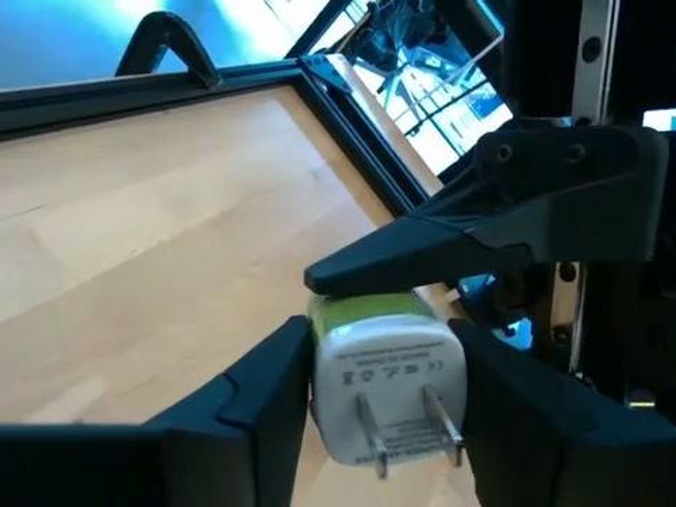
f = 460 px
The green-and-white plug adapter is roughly 3 centimetres across.
